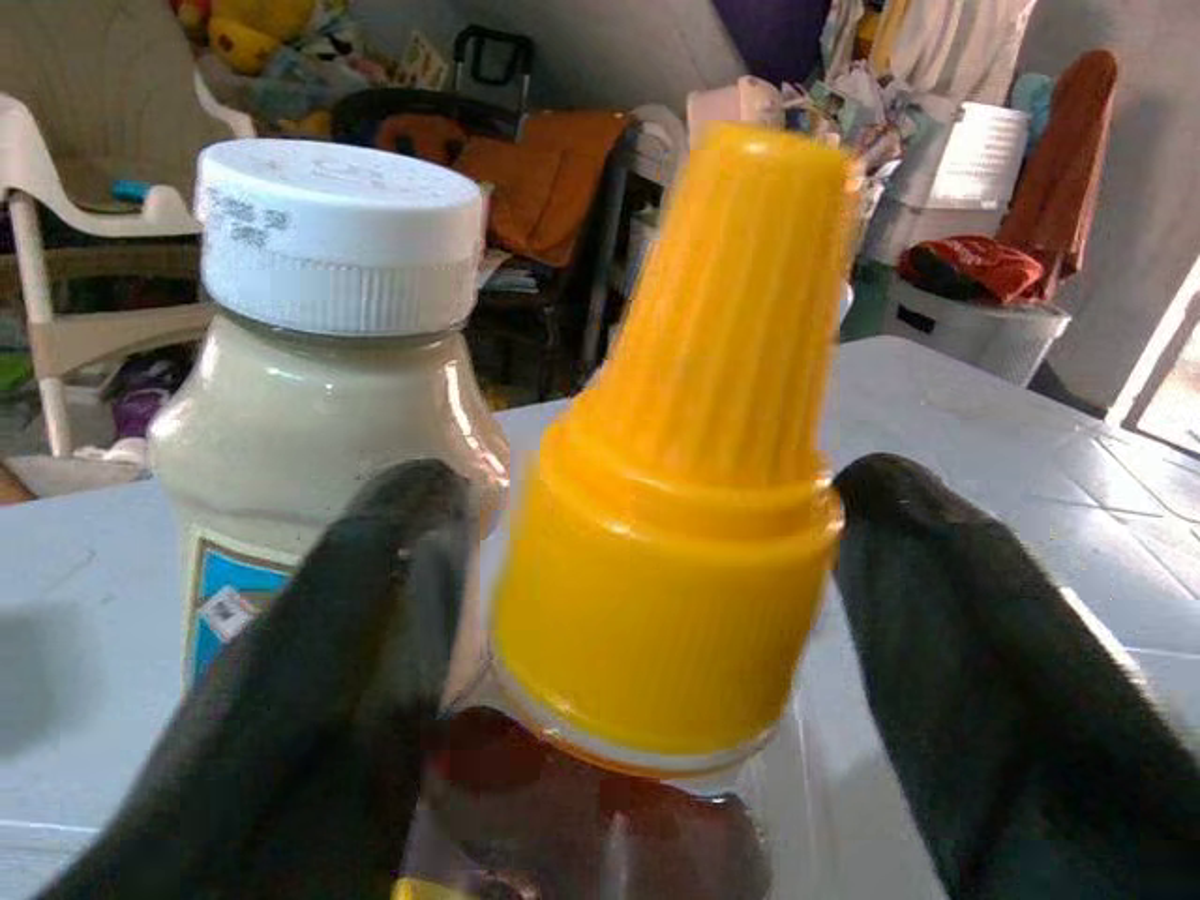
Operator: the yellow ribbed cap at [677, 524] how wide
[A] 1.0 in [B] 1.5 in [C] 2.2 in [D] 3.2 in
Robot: A
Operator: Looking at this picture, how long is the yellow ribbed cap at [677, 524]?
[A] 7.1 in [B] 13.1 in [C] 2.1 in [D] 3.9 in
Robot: C
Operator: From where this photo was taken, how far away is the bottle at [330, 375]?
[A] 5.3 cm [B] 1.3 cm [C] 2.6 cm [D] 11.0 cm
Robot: D
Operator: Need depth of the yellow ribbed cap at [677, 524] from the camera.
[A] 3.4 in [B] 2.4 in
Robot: B
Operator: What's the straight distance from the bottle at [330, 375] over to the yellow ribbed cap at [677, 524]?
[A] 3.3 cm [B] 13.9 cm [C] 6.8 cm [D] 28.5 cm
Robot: C
